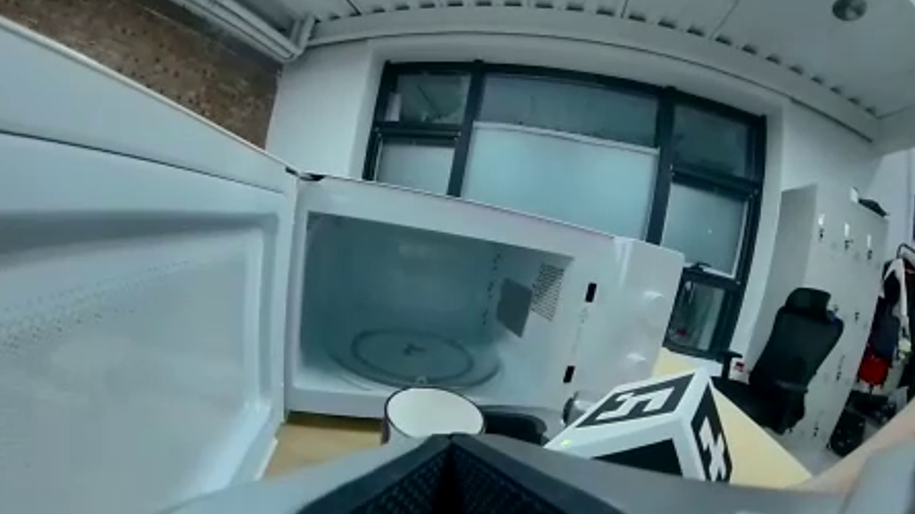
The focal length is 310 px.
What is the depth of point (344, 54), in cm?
257.0
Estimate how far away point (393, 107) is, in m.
2.87
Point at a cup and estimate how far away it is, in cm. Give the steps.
Location: (434, 414)
Endpoints: (383, 417), (478, 410)
Apparent size = sqrt((478 - 383)^2 + (417 - 410)^2) = 95 px
Actual size ≈ 7.1 cm
Depth = focal length * actual size / apparent size = 310 * 7.1 / 95 = 23.2 cm
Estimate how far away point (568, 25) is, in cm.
189.8
